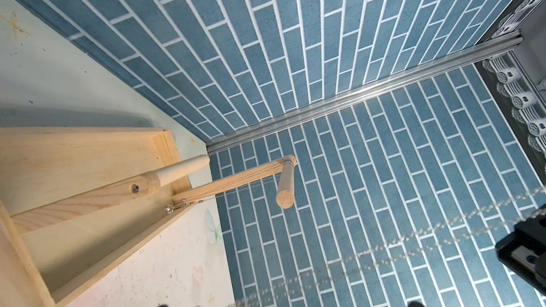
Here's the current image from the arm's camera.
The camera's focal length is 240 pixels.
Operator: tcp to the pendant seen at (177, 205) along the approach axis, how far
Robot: about 318 mm
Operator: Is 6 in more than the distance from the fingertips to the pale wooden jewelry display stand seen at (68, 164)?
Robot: no
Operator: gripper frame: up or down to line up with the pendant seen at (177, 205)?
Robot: down
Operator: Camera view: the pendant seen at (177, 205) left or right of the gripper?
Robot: left
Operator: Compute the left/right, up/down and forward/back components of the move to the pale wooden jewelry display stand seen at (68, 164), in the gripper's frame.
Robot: 259 mm to the left, 30 mm down, 191 mm forward
